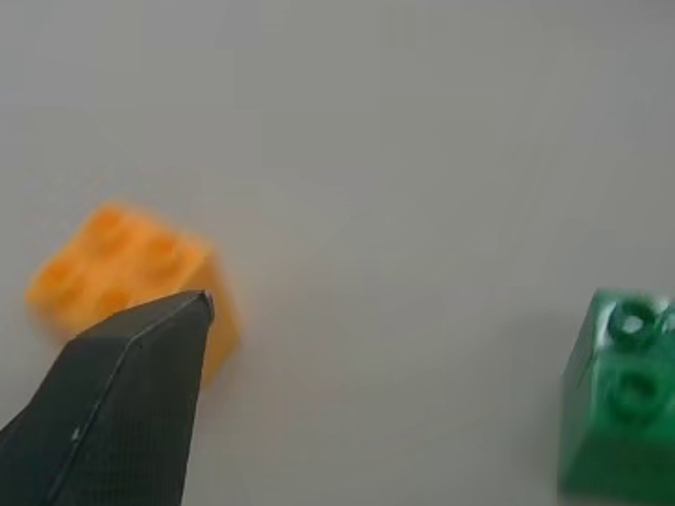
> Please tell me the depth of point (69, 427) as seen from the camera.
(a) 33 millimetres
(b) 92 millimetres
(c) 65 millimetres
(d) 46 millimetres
c
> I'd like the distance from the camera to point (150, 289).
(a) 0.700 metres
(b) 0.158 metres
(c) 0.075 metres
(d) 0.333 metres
b
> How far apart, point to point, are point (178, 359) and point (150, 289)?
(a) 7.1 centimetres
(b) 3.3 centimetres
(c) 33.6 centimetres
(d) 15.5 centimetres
a
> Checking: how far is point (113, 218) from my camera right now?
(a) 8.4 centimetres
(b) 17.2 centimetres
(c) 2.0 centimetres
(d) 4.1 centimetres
b
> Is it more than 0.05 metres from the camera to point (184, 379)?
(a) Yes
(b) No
a
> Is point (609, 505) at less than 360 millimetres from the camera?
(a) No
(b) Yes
b
